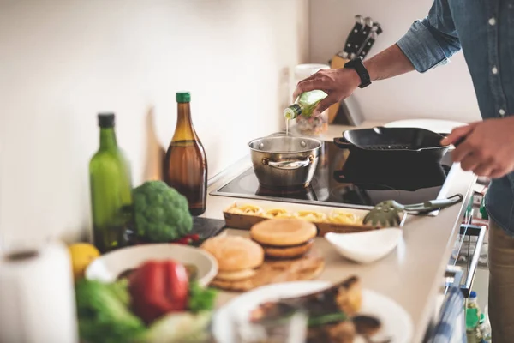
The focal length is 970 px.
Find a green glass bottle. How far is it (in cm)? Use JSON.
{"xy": [110, 189], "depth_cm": 185.4}
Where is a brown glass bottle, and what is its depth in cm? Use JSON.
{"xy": [187, 159], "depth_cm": 210.3}
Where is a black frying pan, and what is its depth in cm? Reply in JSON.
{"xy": [395, 144], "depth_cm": 261.8}
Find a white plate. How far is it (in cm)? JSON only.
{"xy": [152, 252], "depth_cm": 179.2}
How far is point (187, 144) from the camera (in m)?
2.109
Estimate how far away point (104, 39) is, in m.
1.940
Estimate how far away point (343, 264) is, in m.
1.876
